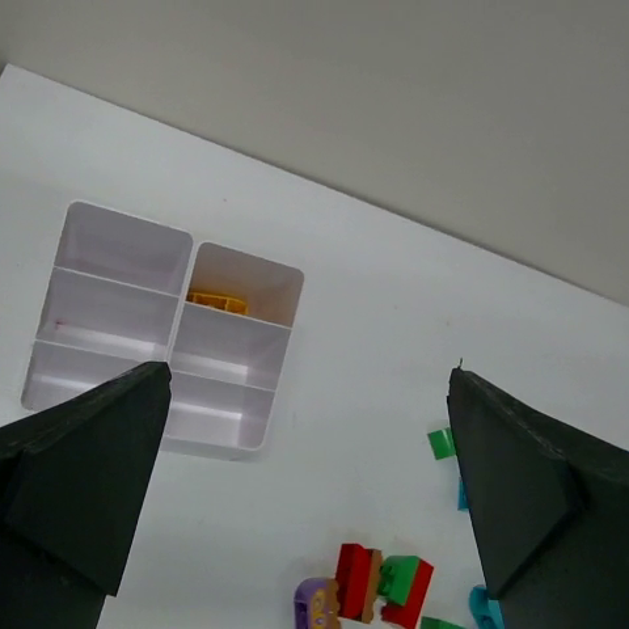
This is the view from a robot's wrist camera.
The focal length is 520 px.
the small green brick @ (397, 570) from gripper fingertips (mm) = 418
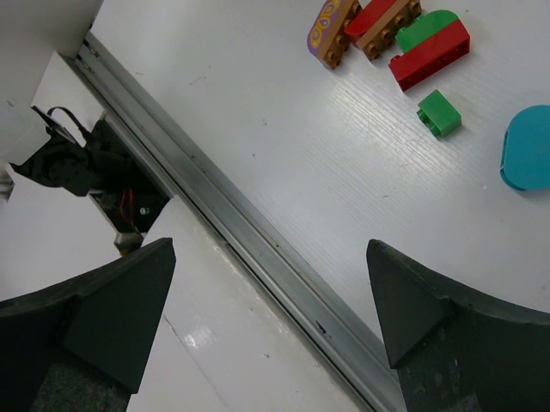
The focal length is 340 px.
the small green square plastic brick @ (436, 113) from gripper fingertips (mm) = 209
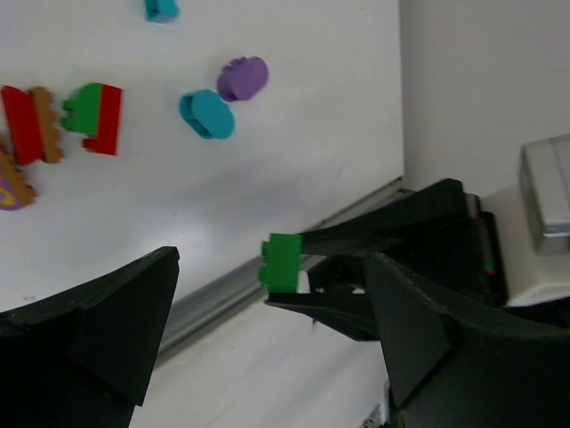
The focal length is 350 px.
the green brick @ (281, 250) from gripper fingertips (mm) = 65
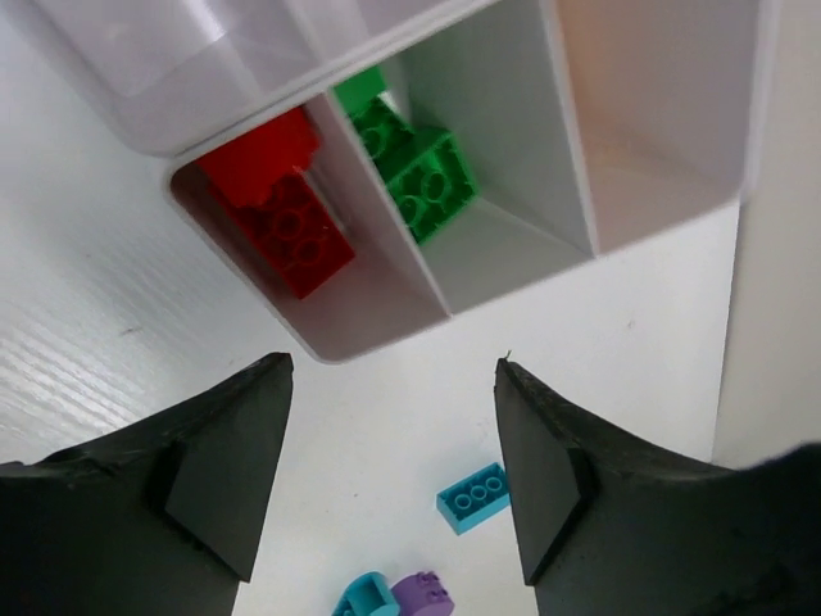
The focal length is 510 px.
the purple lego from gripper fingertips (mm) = 387
